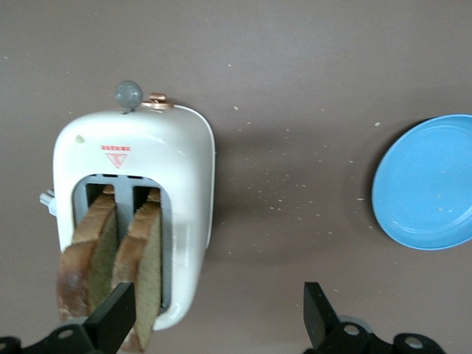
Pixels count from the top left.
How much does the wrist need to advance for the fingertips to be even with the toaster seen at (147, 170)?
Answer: 85 mm
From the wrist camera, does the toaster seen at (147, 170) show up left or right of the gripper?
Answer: Left
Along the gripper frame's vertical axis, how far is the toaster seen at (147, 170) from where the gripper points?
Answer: Up by 63 mm
